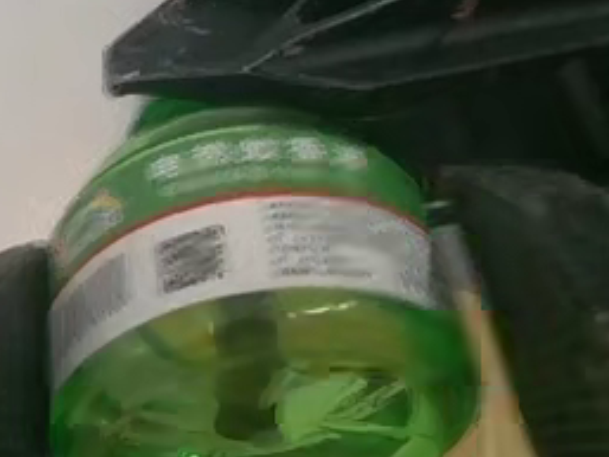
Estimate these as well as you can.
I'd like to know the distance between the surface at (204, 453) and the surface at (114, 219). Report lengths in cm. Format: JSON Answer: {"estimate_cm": 2.6}
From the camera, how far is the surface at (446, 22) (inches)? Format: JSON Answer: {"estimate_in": 4.1}
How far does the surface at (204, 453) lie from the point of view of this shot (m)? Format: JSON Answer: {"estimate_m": 0.097}
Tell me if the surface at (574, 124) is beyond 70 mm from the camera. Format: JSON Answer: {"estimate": true}
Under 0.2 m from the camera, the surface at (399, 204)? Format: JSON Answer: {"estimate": true}
